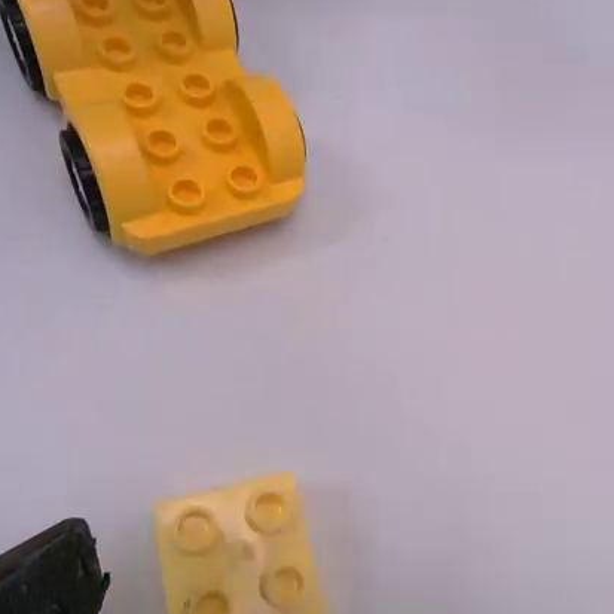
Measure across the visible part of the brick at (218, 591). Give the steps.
Physical size ~ 3.2 cm
Edges: (165, 600), (316, 575)
Apparent size = sqrt((316 - 165)**2 + (600 - 575)**2) = 153 px
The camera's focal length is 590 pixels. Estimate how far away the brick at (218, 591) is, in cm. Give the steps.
Distance = focal length * physical size / apparent size = 590 * 3.2 / 153 = 12.3 cm
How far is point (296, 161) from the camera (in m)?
0.17
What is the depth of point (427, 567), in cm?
16.0
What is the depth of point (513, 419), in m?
0.19
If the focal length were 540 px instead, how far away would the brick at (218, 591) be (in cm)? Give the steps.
Distance = focal length * physical size / apparent size = 540 * 3.2 / 153 = 11.3 cm
